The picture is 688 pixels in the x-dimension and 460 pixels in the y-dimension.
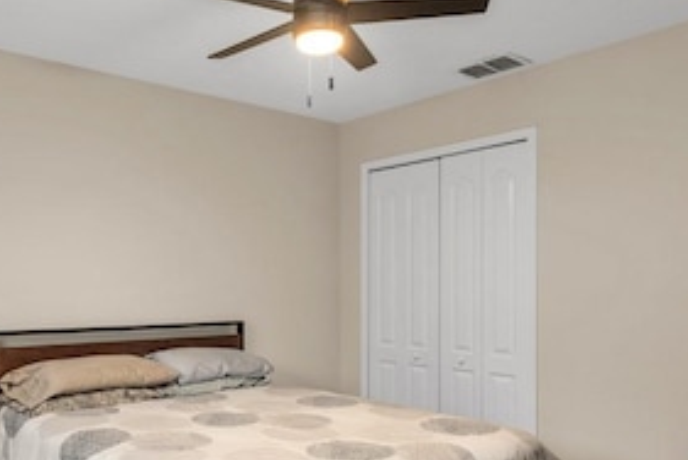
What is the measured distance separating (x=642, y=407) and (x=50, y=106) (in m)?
3.55

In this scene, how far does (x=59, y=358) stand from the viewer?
11.3 feet

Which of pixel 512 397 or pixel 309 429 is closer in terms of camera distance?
pixel 309 429

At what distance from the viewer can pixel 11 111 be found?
349cm

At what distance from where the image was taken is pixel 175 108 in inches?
167

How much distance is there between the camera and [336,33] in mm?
2364

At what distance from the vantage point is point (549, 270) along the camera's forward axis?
408 cm

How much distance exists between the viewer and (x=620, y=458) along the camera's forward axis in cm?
373

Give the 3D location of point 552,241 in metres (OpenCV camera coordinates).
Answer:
(1.14, 0.08, 4.08)

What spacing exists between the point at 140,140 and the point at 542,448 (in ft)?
9.17

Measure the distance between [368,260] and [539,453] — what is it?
2528mm

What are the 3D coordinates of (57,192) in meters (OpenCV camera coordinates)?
(-1.63, -0.21, 3.64)

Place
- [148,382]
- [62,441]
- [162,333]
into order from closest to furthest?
[62,441] < [148,382] < [162,333]

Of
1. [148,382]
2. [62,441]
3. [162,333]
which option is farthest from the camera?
[162,333]

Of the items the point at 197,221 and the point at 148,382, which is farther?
the point at 197,221

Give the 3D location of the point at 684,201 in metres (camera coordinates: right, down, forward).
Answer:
(1.63, -0.12, 3.65)

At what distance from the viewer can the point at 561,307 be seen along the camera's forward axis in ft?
13.2

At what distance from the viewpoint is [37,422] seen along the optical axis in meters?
2.77

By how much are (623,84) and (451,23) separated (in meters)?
1.05

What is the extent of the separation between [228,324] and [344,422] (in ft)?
5.69

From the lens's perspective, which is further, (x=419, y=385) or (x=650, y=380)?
(x=419, y=385)

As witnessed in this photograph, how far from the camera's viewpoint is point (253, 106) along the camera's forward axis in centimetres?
474

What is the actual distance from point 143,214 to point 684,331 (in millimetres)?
2971
